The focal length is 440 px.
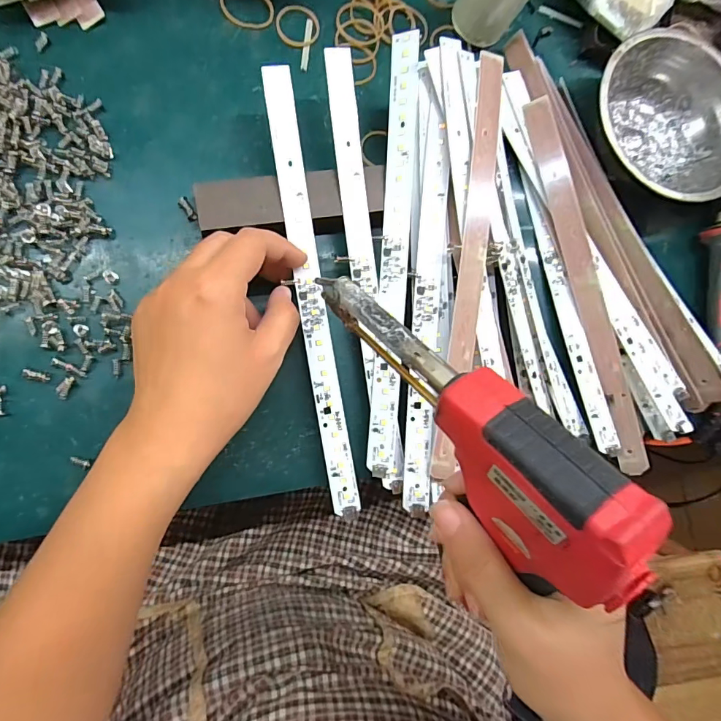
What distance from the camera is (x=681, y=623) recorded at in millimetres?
629

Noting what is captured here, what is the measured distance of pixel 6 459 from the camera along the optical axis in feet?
0.76

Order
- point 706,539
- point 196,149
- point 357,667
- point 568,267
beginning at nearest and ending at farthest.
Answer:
1. point 196,149
2. point 357,667
3. point 568,267
4. point 706,539

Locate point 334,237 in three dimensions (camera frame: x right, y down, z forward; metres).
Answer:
(-0.020, -0.086, 0.303)

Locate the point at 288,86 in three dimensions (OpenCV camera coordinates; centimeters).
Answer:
(-4.7, -17.2, 26.8)

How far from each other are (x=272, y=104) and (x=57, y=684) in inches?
13.21

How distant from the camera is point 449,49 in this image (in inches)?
11.34

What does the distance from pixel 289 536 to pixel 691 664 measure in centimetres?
57.8

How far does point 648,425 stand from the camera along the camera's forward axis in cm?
34.7

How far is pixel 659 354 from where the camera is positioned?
13.62 inches

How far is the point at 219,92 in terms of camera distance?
0.945 feet

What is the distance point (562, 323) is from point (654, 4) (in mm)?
242

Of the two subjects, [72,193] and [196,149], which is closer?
[72,193]

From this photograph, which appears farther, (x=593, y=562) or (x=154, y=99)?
(x=154, y=99)

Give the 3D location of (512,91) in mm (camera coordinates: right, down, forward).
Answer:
(111, -204, 345)

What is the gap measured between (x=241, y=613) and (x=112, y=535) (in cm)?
19.5

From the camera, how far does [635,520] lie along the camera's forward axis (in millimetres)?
151

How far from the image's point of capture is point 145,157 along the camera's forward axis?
0.27 m

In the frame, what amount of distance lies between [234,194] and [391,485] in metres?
0.21

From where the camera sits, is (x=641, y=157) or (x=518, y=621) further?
(x=641, y=157)

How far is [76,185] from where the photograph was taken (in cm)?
25.2

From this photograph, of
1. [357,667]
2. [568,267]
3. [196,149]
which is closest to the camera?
[196,149]

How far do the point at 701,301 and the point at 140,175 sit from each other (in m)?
0.43
